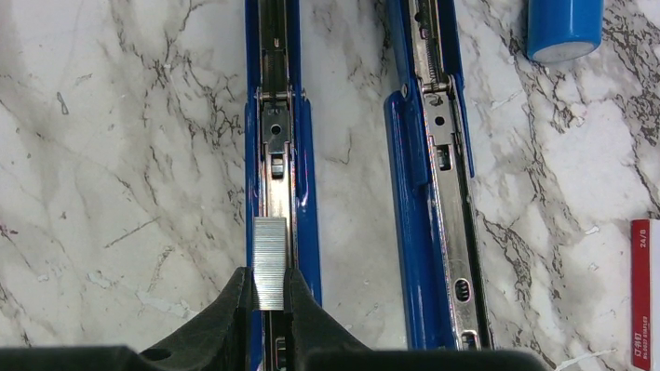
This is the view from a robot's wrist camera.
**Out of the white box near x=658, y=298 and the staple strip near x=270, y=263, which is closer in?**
The staple strip is in front.

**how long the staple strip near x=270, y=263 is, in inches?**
1.3 inches end to end.

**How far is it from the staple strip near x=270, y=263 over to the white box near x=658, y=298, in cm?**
Around 17.3 centimetres, point to point.

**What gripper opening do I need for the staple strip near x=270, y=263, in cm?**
I'd put it at 1.2 centimetres.

